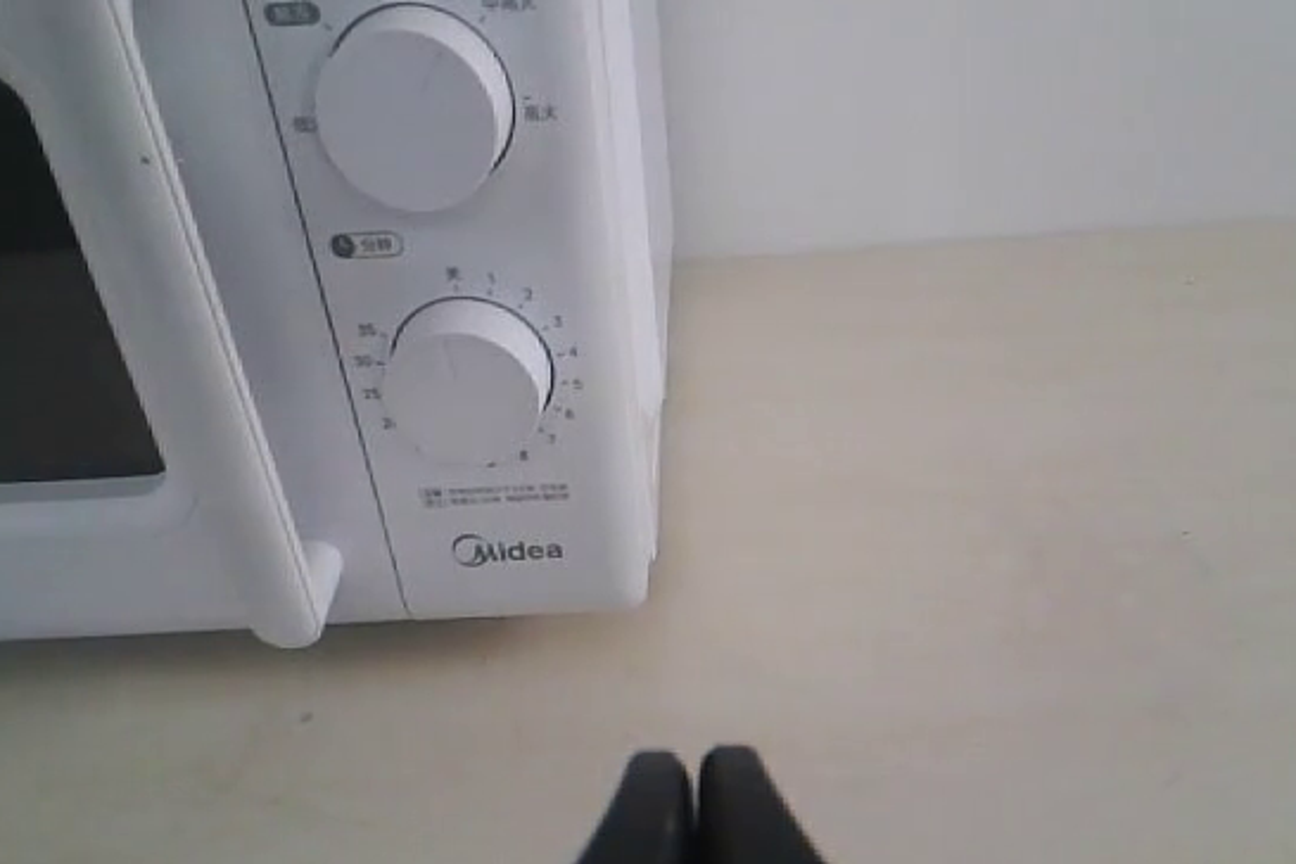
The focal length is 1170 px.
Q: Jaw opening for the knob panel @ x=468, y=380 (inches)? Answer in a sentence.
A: The knob panel @ x=468, y=380 measures 1.8 inches across.
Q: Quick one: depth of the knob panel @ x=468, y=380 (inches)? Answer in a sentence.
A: In this image, the depth of the knob panel @ x=468, y=380 is roughly 12.6 inches.
